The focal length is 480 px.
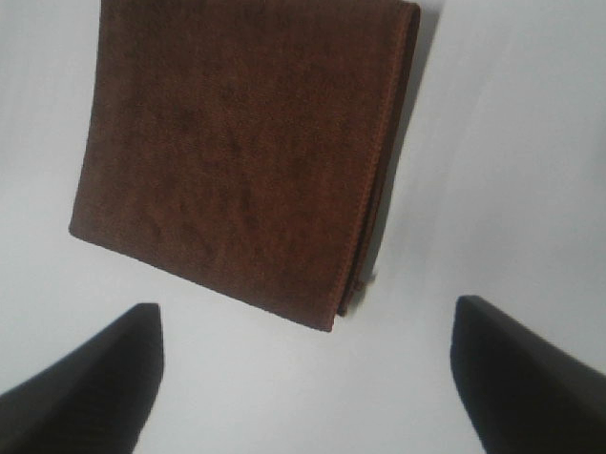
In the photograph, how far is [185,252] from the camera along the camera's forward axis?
0.251m

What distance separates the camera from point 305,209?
0.222m

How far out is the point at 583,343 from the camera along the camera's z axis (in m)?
0.205

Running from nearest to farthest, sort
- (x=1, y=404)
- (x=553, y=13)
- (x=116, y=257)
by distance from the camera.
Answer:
(x=1, y=404), (x=553, y=13), (x=116, y=257)

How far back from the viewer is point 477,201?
0.702 feet

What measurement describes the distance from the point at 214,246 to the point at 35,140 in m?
0.155

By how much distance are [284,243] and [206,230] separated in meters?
0.045

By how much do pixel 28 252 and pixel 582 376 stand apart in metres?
0.331

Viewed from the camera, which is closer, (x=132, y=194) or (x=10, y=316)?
(x=132, y=194)

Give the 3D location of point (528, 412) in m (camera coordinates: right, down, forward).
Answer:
(0.040, 0.033, 0.087)

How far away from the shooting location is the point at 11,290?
1.085 ft

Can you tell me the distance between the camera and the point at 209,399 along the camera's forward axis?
27.8 cm

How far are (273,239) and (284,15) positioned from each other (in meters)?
0.106

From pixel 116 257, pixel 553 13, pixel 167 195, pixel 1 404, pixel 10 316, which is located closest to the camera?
pixel 1 404

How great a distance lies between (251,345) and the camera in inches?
10.41

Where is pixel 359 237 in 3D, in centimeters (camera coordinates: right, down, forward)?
(2.6, 0.5, 21.8)

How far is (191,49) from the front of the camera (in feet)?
0.784

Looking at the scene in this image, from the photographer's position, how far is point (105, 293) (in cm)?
29.8

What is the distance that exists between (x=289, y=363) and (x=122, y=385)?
6.64 inches

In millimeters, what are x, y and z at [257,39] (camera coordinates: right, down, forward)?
(-22, -89, 224)

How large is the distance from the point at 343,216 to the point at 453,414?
0.353 feet

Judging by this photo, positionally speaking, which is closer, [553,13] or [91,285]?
[553,13]

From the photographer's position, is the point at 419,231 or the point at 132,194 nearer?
the point at 419,231
